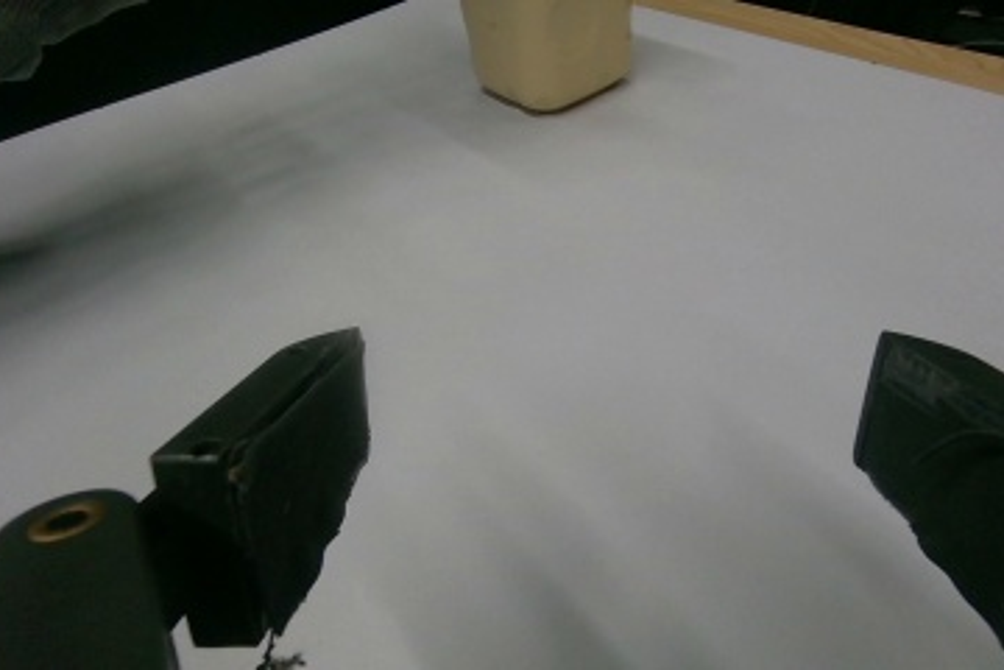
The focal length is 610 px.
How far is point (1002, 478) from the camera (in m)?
0.068
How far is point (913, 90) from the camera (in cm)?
33.9
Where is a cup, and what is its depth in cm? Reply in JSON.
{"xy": [548, 48], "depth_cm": 33.5}
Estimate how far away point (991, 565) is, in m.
0.070
